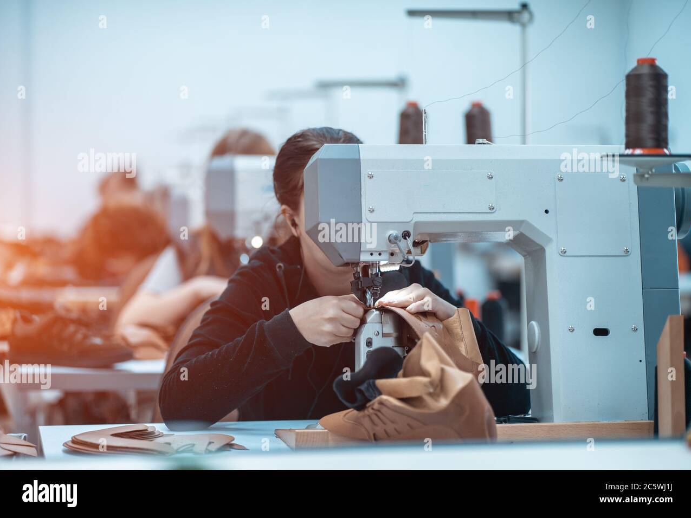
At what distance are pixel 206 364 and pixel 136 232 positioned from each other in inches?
142

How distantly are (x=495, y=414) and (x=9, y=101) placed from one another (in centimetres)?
410

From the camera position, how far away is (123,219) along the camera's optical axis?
15.9ft

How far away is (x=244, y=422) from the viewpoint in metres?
1.49

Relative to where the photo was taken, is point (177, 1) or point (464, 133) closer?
point (464, 133)

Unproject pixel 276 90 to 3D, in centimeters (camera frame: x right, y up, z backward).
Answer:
(-42, 104, -449)

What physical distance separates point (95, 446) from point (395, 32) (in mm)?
3336

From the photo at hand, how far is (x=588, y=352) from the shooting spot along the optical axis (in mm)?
1197

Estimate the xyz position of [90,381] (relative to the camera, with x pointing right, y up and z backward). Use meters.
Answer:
(-0.80, -0.38, -2.28)

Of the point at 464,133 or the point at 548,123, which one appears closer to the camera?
the point at 548,123

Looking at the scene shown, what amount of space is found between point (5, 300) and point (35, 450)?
1.70 m

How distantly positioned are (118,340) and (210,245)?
56cm

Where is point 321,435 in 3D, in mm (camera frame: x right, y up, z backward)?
(-37, -266, -1096)

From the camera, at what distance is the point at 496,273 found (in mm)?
5930

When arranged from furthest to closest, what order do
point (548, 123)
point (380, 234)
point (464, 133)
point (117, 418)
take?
point (117, 418)
point (464, 133)
point (548, 123)
point (380, 234)

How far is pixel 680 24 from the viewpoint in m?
1.30

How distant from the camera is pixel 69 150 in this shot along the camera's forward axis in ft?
15.0

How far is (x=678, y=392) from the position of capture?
40.9 inches

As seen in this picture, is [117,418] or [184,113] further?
[184,113]

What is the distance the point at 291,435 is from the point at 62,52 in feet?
13.1

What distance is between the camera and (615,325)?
3.97 feet

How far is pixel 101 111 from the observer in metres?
4.51

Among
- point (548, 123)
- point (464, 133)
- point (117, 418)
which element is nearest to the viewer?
point (548, 123)
